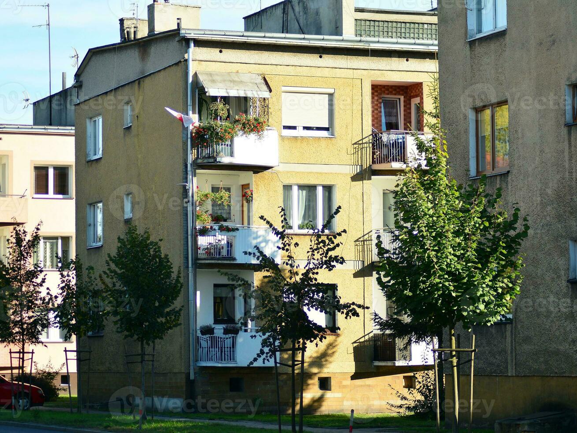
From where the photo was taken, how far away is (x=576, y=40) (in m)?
20.3

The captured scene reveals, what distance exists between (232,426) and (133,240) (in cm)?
534

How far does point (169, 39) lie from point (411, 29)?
8.76 m

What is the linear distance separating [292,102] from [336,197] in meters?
3.28

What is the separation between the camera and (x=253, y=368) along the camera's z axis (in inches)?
1246

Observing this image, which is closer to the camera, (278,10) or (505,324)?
(505,324)

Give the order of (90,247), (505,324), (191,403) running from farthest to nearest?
(90,247) → (191,403) → (505,324)

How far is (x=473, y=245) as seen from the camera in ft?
61.0

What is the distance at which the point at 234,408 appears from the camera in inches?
1228

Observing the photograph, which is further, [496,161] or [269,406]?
[269,406]

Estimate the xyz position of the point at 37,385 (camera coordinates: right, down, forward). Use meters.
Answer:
(-9.59, 6.46, 39.59)

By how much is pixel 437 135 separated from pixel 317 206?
39.3ft

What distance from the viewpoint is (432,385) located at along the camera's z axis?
28352 millimetres

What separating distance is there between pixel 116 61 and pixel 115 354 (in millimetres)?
10214

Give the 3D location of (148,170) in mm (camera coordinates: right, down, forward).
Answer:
(-4593, -1495, 33973)

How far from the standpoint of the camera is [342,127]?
32995 mm

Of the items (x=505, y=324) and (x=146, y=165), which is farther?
(x=146, y=165)

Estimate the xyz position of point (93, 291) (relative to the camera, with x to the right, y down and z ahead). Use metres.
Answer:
(-5.55, 2.13, 29.52)

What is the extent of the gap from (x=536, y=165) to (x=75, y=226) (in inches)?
887

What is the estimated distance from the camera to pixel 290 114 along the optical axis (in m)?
32.7

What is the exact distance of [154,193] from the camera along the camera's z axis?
33.5m

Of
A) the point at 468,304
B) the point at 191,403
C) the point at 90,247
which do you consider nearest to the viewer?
the point at 468,304

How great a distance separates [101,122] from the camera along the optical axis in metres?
37.1
